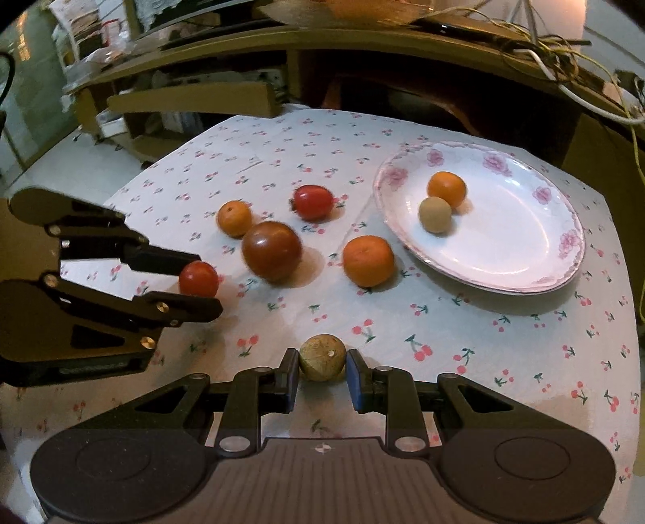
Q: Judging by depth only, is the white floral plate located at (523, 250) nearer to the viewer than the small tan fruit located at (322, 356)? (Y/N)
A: N
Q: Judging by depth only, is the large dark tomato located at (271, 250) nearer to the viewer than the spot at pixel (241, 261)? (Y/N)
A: Y
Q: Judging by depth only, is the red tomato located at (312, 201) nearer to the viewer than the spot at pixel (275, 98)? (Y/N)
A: Y
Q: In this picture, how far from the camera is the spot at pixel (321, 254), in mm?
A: The spot at pixel (321, 254) is at a depth of 221 millimeters.
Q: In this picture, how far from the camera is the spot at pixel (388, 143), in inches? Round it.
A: From where the picture was taken, the spot at pixel (388, 143) is about 12 inches away.
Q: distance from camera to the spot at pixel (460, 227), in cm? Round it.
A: The camera is separated from the spot at pixel (460, 227) by 22 centimeters.
